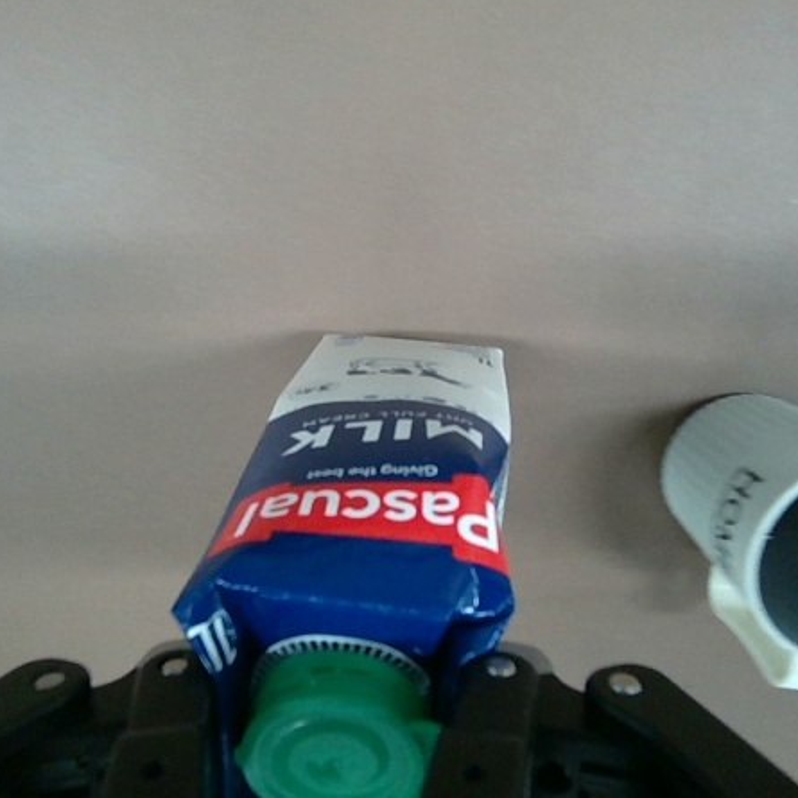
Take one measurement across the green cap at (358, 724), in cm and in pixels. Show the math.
Physical span ≈ 3.0 cm
Edges: (251, 724), (436, 724)
Span in the image = 436 - 251 = 185 px
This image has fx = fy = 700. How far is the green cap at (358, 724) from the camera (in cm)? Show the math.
Depth = focal length × physical span / span in the image = 700 × 3.0 / 185 = 11.4 cm
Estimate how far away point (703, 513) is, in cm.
28.2
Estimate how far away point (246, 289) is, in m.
0.321
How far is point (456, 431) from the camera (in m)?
0.171
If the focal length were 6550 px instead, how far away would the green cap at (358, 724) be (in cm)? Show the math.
Depth = focal length × physical span / span in the image = 6550 × 3.0 / 185 = 106.2 cm
